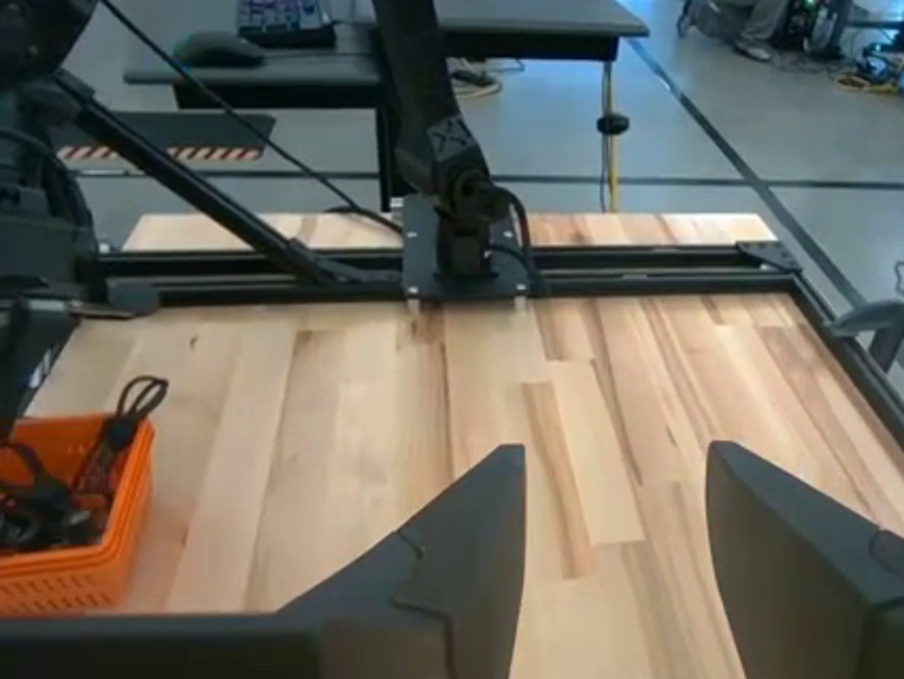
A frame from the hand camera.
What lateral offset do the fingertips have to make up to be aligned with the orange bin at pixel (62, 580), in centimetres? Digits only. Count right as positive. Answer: -29.2
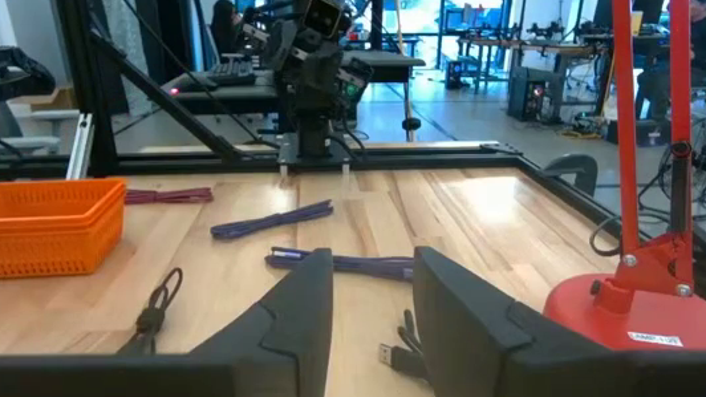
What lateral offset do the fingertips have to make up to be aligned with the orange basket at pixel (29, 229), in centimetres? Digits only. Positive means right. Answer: -30.4
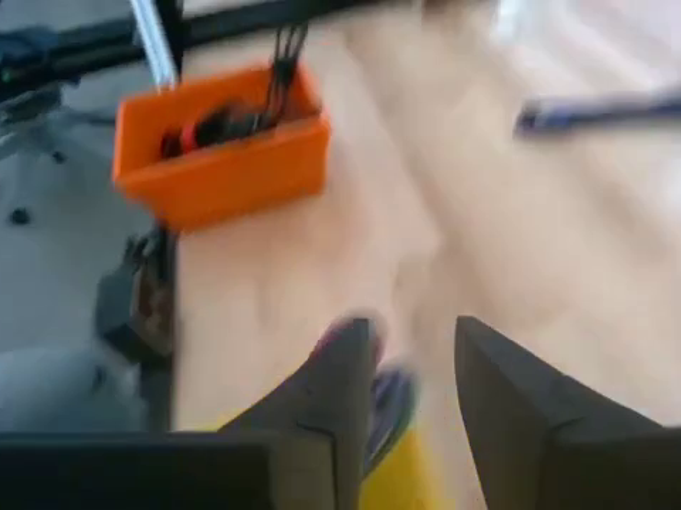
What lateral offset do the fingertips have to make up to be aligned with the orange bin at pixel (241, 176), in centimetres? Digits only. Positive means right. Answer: -10.6
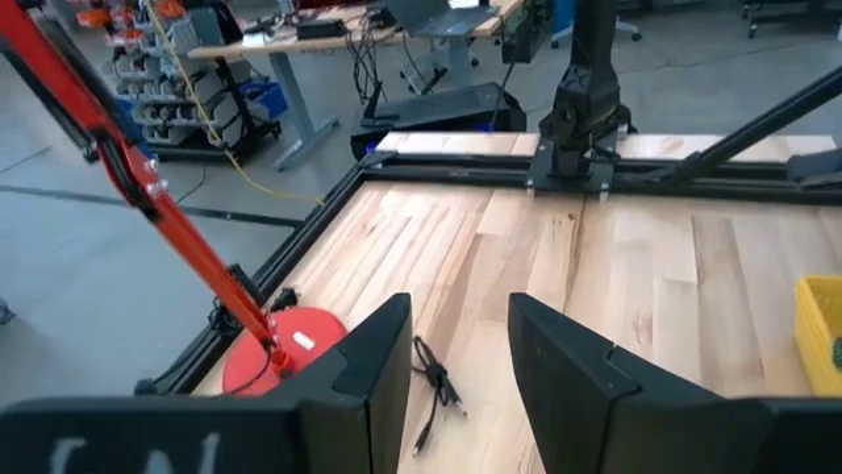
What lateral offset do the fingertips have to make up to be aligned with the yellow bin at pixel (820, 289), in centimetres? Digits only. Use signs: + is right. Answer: 34.3
